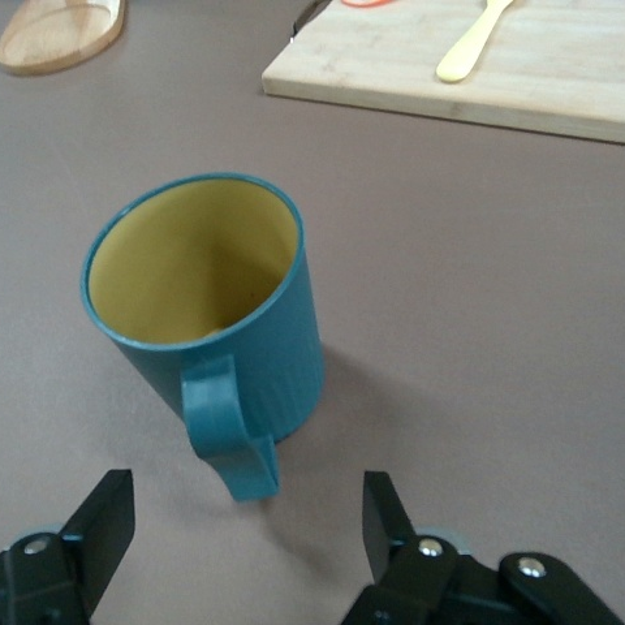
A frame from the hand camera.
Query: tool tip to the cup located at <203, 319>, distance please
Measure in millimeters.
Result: The gap is 107 mm.
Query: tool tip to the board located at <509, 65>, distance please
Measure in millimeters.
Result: The gap is 344 mm.
